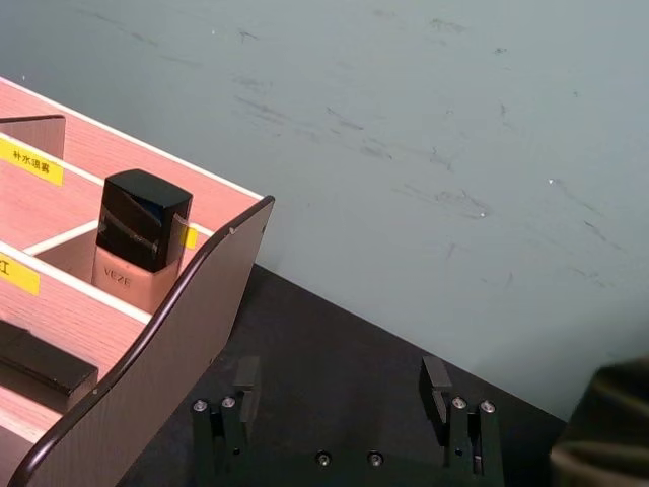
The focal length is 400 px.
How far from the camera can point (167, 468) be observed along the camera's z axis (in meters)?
0.230

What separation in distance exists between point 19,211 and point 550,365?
1.582ft

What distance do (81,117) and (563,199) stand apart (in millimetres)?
397

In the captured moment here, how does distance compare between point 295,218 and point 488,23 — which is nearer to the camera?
point 488,23

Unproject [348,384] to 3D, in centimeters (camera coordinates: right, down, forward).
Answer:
(2.2, 12.0, 34.1)

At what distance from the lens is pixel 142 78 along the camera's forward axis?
0.435 meters

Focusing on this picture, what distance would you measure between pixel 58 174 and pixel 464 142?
0.317m

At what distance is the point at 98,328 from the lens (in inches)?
7.44

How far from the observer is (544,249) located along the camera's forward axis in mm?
373

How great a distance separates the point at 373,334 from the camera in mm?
414

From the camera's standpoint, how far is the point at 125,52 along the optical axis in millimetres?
431

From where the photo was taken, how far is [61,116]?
28.3 centimetres

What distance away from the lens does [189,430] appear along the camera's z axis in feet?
0.834

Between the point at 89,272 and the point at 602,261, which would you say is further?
the point at 602,261

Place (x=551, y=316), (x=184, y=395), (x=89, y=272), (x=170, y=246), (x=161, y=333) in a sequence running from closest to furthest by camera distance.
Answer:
(x=161, y=333), (x=170, y=246), (x=89, y=272), (x=184, y=395), (x=551, y=316)

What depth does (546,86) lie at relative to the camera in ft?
1.072

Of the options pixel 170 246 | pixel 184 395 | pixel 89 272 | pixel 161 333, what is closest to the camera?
pixel 161 333

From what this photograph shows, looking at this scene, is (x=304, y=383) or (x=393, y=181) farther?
(x=393, y=181)

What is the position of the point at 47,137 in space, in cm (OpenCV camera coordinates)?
(-19.2, -7.4, 27.6)

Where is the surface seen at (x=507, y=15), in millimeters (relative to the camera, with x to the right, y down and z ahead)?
(149, -183, 317)

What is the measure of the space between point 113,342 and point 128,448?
62mm

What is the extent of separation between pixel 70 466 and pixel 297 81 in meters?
0.345

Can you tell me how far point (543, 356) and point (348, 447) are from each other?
245mm
